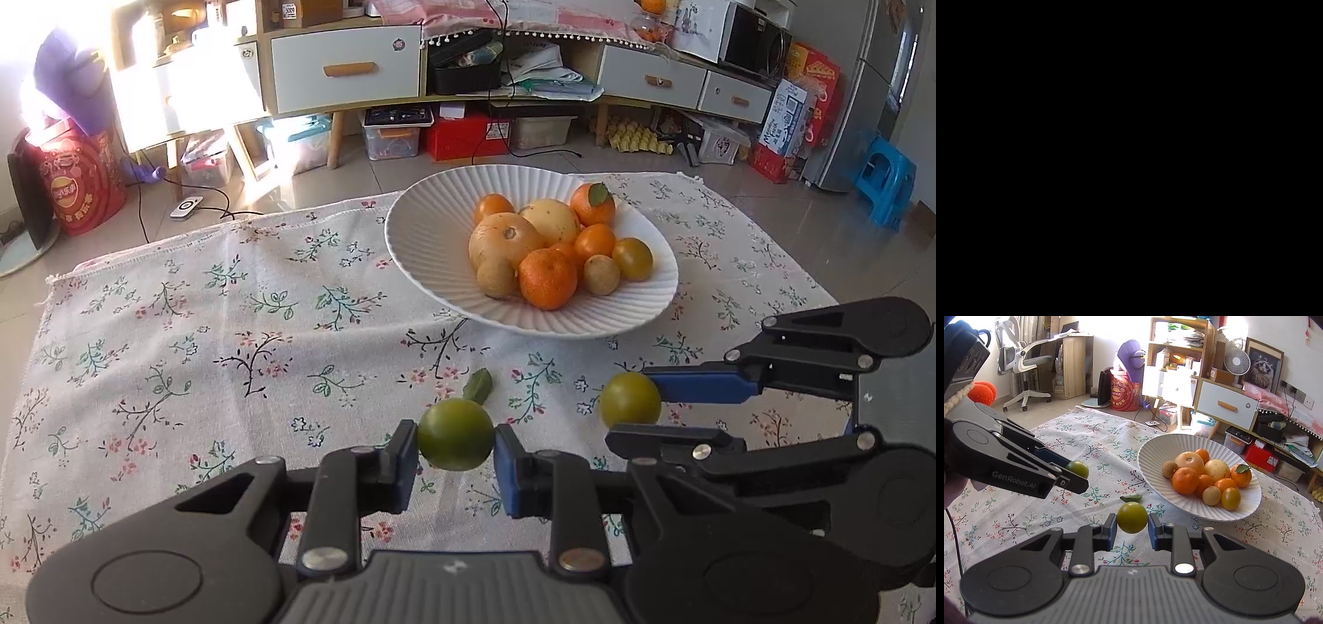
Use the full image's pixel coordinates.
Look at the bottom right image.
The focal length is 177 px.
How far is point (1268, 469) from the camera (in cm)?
89.1
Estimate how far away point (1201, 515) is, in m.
0.184
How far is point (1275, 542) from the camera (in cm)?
19.4
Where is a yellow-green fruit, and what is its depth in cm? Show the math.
Location: (1132, 517)
Endpoints: (1132, 501), (1132, 533)
Size in pixels = 533 - 501 = 32 px
Physical size ≈ 2.6 cm
Distance from the camera = focal length × physical size / size in pixels = 177 × 2.6 / 32 = 14.4 cm
